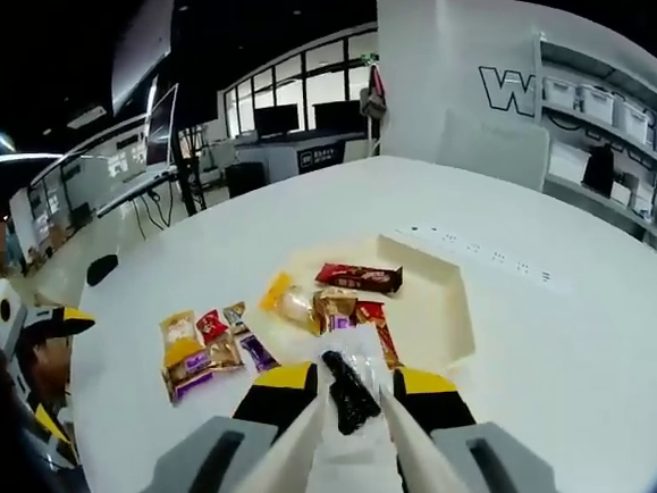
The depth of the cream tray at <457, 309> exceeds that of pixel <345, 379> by 91 millimetres.
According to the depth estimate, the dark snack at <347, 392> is 101 millimetres from the camera.
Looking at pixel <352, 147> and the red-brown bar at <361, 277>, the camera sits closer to the red-brown bar at <361, 277>.
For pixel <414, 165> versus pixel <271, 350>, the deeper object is pixel <414, 165>.
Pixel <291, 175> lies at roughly 2167 millimetres from the camera.
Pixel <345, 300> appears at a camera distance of 214 millimetres.
